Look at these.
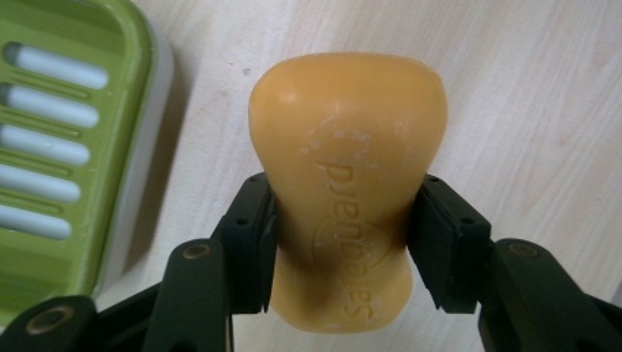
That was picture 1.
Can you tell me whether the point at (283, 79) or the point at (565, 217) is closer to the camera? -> point at (283, 79)
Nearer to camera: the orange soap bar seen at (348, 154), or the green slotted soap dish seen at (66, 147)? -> orange soap bar
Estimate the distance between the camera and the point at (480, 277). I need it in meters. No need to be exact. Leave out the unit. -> 0.07
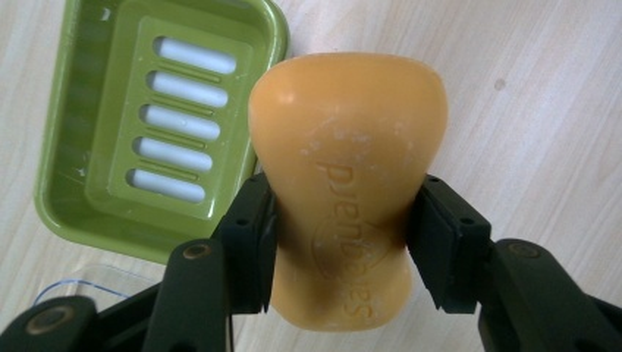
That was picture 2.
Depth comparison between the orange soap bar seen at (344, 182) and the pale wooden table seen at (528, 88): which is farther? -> pale wooden table
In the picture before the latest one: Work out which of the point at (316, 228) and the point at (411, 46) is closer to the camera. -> point at (316, 228)
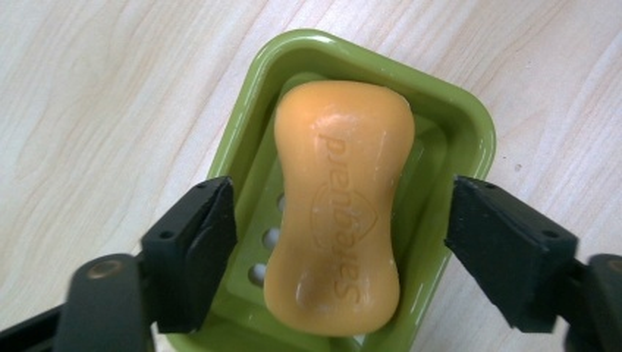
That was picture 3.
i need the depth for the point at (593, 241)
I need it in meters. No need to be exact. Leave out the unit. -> 0.15
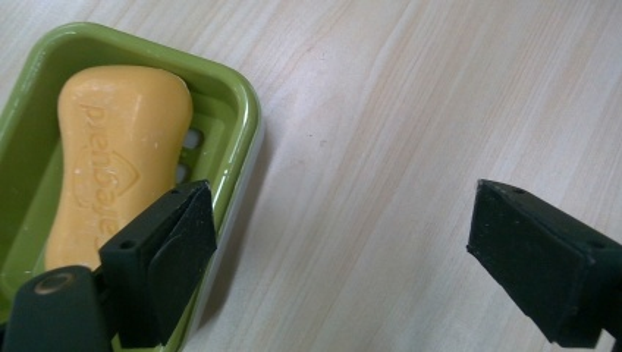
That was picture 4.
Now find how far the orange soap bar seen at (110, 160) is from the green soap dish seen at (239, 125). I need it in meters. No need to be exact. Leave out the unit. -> 0.05
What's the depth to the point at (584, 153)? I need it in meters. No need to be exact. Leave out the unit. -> 0.17
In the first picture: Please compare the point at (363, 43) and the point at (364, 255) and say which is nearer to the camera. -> point at (364, 255)
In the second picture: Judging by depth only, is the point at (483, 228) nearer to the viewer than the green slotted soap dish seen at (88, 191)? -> Yes.
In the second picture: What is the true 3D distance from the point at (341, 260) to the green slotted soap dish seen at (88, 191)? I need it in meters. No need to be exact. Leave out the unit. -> 0.14
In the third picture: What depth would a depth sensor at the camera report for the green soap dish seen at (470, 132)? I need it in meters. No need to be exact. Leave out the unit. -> 0.11
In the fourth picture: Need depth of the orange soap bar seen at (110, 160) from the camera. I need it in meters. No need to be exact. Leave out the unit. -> 0.11
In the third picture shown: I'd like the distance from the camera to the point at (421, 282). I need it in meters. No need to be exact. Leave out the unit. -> 0.11
